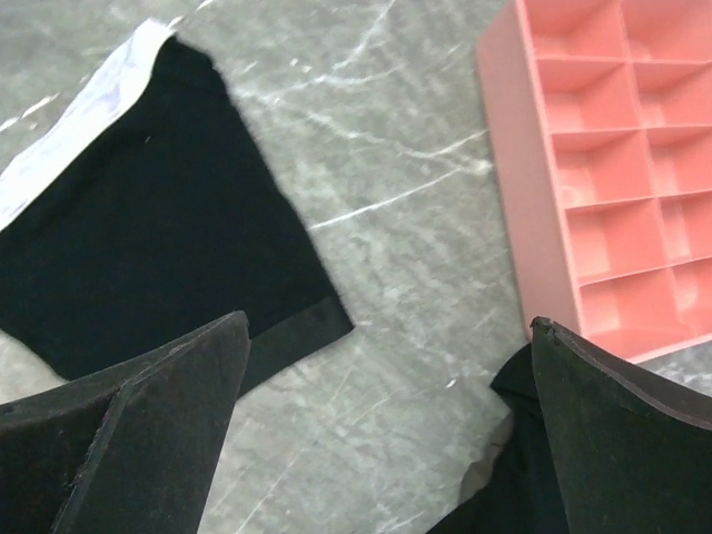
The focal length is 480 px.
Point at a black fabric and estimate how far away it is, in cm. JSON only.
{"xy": [158, 244], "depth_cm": 31.4}
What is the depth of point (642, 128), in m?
0.40
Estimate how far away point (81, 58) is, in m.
0.32
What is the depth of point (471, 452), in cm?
39.1
